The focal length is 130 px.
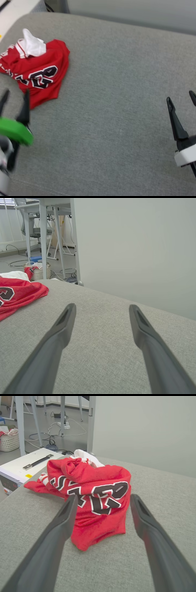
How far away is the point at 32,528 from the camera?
0.732 ft

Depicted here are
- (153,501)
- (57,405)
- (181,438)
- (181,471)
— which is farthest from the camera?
(57,405)

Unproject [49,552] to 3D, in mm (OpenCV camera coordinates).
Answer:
(-23, 27, 62)

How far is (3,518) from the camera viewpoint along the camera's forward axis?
0.790ft

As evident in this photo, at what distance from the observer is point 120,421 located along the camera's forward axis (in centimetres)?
56.5

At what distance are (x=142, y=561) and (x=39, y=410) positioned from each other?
2.970m

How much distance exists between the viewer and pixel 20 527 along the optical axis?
0.223 meters

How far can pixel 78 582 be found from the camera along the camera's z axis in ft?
0.562

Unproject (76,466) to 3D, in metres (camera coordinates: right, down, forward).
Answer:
(-0.033, -0.042, 0.201)

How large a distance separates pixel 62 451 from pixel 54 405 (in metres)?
2.145

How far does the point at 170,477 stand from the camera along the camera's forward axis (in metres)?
0.375

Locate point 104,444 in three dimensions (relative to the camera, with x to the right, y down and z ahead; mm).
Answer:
(32, -249, 657)

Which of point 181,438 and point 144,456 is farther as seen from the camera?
point 144,456

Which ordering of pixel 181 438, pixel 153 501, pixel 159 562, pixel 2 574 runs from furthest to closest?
pixel 181 438 → pixel 153 501 → pixel 2 574 → pixel 159 562

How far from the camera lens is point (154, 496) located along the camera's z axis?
0.296 m

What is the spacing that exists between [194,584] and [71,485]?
16.9cm

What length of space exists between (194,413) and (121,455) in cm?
32.7

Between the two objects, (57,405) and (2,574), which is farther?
(57,405)

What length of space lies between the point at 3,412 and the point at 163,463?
247.4 centimetres

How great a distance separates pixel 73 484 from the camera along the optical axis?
0.193 m

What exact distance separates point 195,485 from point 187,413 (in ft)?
1.014

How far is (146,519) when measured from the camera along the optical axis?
7.9cm

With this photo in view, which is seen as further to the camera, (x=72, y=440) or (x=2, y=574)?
(x=72, y=440)
